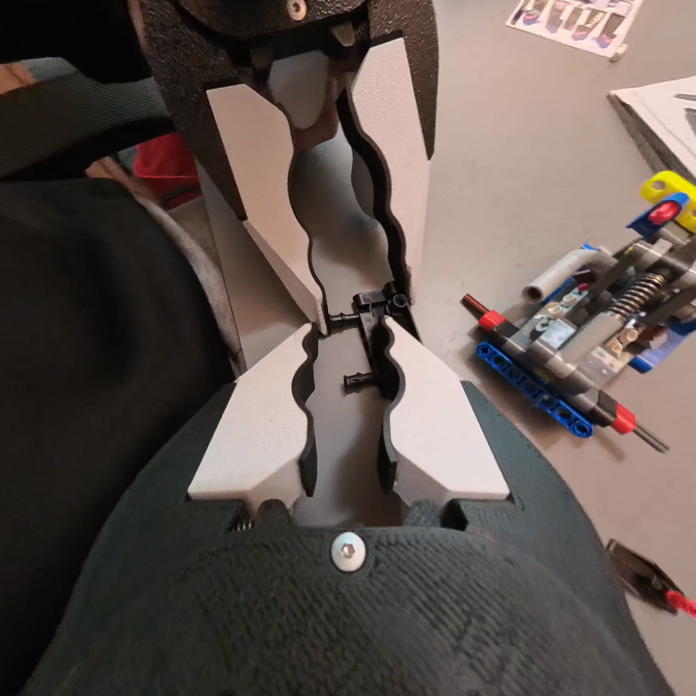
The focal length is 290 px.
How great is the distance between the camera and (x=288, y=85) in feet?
0.399

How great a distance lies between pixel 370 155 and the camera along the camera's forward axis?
0.123 meters

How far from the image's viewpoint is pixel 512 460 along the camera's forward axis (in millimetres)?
69

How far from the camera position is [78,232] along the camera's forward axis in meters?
0.161

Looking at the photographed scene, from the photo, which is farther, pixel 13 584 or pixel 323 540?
pixel 13 584

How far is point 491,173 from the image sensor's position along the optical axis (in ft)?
0.594

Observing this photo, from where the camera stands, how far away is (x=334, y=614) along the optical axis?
43mm

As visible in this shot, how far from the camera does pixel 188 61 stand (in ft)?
0.307

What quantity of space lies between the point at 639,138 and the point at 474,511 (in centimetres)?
25.8

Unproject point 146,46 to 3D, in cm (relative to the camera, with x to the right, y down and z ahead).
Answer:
(-6.2, -9.3, 9.0)

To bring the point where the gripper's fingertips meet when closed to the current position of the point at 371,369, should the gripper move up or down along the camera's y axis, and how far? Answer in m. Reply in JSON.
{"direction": "down", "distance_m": 0.026}

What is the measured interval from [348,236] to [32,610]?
0.194 metres

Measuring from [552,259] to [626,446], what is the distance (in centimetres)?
10.0

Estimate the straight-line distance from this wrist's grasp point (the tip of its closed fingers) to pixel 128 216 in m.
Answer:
0.171

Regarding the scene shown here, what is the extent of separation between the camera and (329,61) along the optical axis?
0.390ft

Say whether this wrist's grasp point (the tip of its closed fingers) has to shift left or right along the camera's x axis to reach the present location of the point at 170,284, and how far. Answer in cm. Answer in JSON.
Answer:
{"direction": "left", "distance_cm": 10.6}

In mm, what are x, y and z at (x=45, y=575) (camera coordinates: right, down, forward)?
(-97, 73, 93)

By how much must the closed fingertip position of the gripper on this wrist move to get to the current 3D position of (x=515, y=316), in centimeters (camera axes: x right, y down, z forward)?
(8.9, -0.2, 0.2)

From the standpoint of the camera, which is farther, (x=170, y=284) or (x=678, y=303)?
(x=170, y=284)

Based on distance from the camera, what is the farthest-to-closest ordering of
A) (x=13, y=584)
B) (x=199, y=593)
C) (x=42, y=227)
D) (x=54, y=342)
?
1. (x=42, y=227)
2. (x=54, y=342)
3. (x=13, y=584)
4. (x=199, y=593)

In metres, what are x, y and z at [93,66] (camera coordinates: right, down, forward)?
(-0.168, -0.186, 0.193)

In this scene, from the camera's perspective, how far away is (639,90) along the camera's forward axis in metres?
0.189

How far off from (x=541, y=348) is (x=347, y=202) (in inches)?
5.30

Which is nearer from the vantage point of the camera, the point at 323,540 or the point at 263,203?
the point at 323,540

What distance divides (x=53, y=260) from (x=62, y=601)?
13.8cm

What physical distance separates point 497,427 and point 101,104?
392 mm

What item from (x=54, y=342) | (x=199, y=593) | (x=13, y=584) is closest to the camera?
(x=199, y=593)
